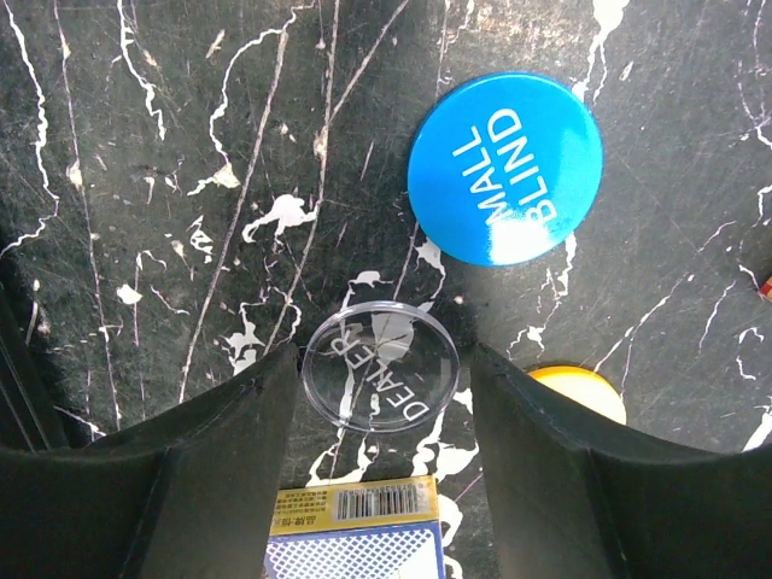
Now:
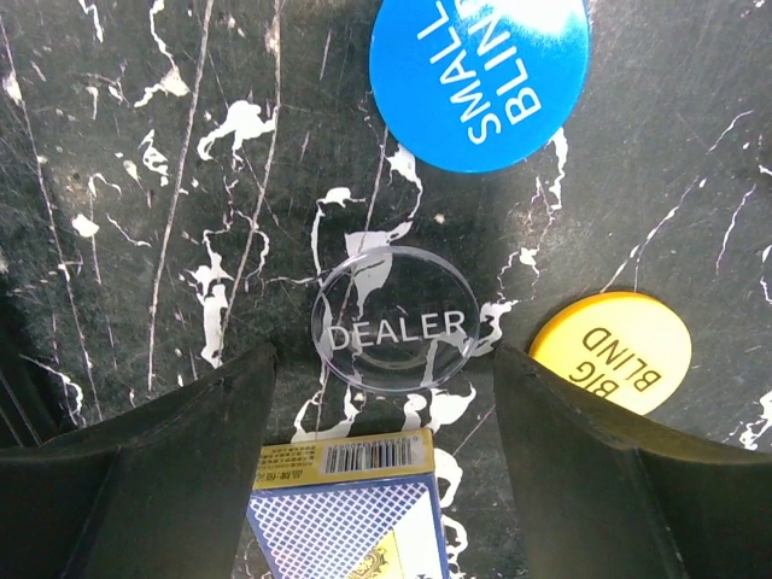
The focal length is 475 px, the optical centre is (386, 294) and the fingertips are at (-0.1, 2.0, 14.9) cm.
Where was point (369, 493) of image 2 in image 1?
[378, 539]
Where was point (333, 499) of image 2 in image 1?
[344, 544]
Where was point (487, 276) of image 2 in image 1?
[498, 349]
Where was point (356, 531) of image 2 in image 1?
[363, 571]
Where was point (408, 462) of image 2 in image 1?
[414, 509]
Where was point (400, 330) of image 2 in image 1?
[416, 394]
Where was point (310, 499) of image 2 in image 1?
[323, 544]
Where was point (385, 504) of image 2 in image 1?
[392, 548]
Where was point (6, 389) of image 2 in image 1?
[40, 434]
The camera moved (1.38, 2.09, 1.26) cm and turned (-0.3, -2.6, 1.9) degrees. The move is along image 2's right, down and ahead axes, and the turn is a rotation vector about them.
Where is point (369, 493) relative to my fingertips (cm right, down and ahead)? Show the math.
In image 1: (378, 539)
Lens distortion: small
With the camera's turn undone = (378, 539) rotated by (0.3, 2.6, -1.9) degrees = (408, 536)
Shift in y = 536 - 493 = 43 px
Pixels from centre = 536 - 294 = 242 px
Depth = (focal length * move down - pixels from centre * move ahead) / shift = (475 * 2.09 - 242 * 1.26) / 43 = (992.75 - 304.92) / 43 = 687.83 / 43 = 16.0 cm
Right of the camera = (x - centre x) * depth / focal length = (369 - 386) * 16.0 / 475 = -0.6 cm
Down from the camera = (y - centre y) * depth / focal length = (493 - 294) * 16.0 / 475 = 6.7 cm
Offset = (right, down, depth) - fingertips = (-0.6, 6.7, 16.0) - (-0.1, 2.0, 14.9) = (-0.5, 4.7, 1.1) cm
Between the fingers? no
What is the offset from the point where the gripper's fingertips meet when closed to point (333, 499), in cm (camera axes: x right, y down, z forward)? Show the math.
In image 1: (344, 544)
Lens distortion: small
With the camera's turn undone = (344, 544) rotated by (0.3, 2.6, -1.9) degrees = (374, 541)
Shift in y = 541 - 499 = 42 px
Pixels from centre = 541 - 294 = 247 px
Depth = (focal length * move down - pixels from centre * move ahead) / shift = (475 * 2.09 - 247 * 1.26) / 42 = (992.75 - 311.22) / 42 = 681.53 / 42 = 16.2 cm
Right of the camera = (x - centre x) * depth / focal length = (333 - 386) * 16.2 / 475 = -1.8 cm
Down from the camera = (y - centre y) * depth / focal length = (499 - 294) * 16.2 / 475 = 7.0 cm
Offset = (right, down, depth) - fingertips = (-1.8, 7.0, 16.2) - (-0.1, 2.0, 14.9) = (-1.7, 5.0, 1.3) cm
Between the fingers? no
